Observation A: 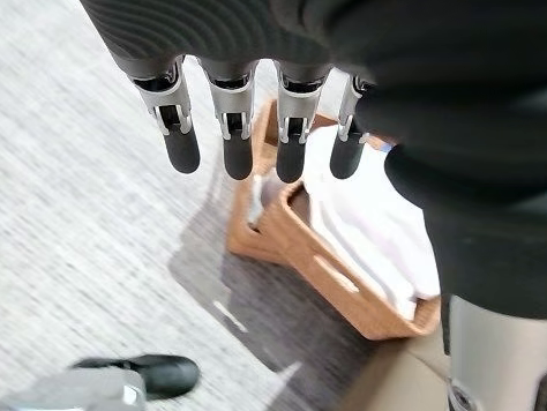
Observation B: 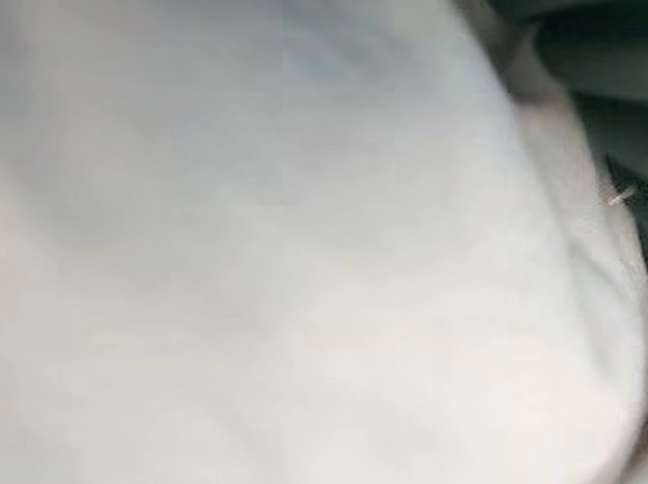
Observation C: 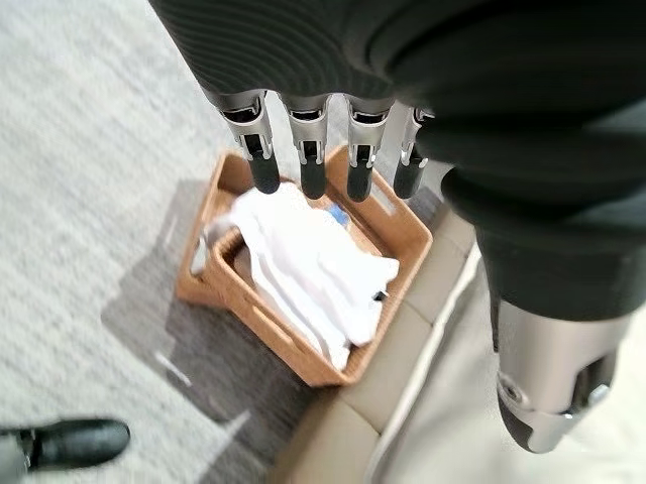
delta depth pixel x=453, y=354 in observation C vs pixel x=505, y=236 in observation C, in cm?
~43.3 centimeters

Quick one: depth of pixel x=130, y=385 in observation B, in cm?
~5.7 centimeters

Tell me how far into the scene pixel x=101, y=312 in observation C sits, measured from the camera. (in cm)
~49.4 centimeters

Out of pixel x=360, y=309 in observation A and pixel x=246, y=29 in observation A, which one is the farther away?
pixel x=360, y=309 in observation A

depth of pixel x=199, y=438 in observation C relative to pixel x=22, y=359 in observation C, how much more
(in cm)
~7.7 centimeters

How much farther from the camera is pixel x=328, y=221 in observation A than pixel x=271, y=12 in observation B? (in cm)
41.6 centimeters

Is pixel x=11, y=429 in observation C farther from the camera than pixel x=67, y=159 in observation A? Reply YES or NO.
NO

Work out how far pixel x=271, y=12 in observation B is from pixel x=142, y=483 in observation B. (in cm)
~5.0 centimeters

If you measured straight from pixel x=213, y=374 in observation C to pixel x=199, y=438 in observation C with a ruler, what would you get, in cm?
~9.8 centimeters

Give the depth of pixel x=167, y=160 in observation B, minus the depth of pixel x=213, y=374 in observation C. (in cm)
-48.5 centimeters

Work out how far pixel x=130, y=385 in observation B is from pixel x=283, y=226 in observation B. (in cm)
~2.2 centimeters

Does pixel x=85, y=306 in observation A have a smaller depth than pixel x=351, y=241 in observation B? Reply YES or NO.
NO

